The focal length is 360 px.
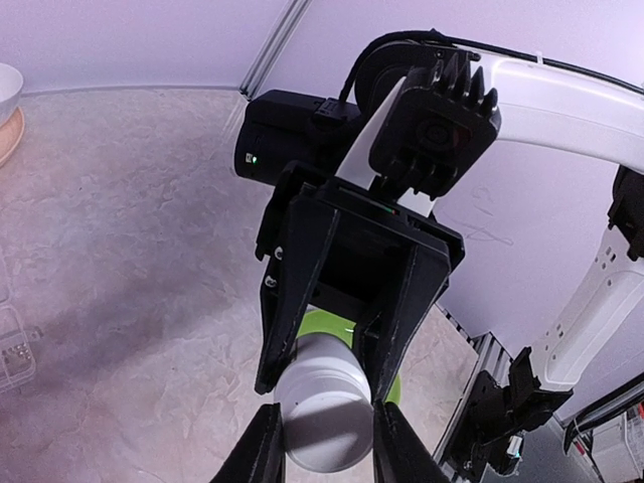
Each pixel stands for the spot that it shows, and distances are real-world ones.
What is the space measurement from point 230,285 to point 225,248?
52mm

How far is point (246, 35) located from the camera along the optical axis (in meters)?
0.635

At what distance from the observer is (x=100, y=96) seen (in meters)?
0.450

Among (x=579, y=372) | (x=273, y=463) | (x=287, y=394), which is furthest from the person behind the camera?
(x=579, y=372)

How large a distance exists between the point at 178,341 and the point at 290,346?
22.4 cm

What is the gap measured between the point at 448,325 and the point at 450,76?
0.521 meters

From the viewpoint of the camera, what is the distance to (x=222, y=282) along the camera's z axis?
374 mm

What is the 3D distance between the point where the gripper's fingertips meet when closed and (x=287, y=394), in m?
0.013

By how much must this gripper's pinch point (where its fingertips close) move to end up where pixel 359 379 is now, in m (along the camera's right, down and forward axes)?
(0.010, -0.008, 0.010)

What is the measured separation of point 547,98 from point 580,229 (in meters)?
0.428

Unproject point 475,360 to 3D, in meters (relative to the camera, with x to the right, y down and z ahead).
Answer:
(0.253, 0.197, 0.531)

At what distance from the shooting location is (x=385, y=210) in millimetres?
164

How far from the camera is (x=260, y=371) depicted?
0.118 m

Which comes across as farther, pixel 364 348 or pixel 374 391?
pixel 364 348

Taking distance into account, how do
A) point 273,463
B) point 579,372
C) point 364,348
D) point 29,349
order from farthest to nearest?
1. point 579,372
2. point 29,349
3. point 364,348
4. point 273,463

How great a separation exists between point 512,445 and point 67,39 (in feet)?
2.991

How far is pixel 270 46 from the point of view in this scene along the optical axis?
27.37 inches

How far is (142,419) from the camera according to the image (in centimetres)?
23.6

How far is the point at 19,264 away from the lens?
0.245 m

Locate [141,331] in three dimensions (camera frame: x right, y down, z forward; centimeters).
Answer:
(-16.4, 8.1, 28.5)

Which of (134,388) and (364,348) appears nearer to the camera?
(364,348)

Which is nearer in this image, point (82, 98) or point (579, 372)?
point (579, 372)

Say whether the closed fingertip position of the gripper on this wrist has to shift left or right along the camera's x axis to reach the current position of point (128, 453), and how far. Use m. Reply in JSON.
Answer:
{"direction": "left", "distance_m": 0.150}

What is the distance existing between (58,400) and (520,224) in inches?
25.72

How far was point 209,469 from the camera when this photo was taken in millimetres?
237

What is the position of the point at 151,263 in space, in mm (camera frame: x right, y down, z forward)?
(-176, 22, 336)

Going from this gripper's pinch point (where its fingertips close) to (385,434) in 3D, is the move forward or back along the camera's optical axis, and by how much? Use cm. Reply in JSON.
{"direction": "back", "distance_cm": 2.0}
